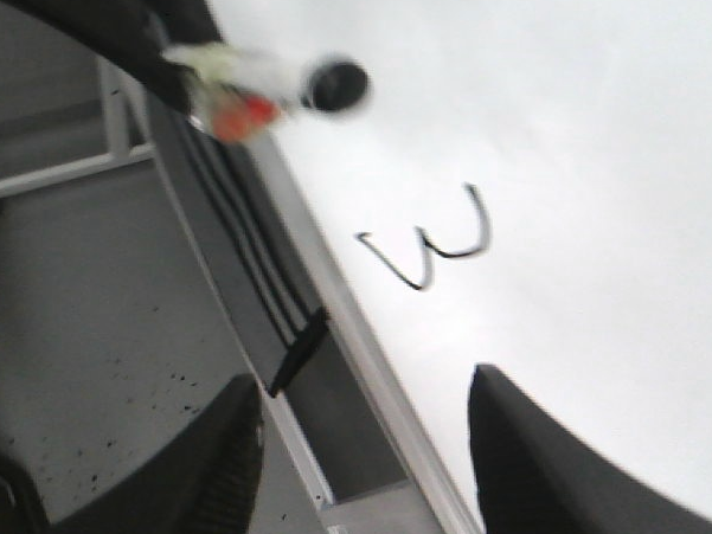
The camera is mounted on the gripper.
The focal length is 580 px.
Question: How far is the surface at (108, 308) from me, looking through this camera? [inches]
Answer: Approx. 44.5 in

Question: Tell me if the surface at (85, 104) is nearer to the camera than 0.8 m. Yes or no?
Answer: No

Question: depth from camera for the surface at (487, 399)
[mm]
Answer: Approx. 99 mm

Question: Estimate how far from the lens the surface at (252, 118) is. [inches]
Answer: Approx. 7.4 in

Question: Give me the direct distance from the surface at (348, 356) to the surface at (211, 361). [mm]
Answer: Approx. 850 mm

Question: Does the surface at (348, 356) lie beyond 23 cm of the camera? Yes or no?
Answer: Yes

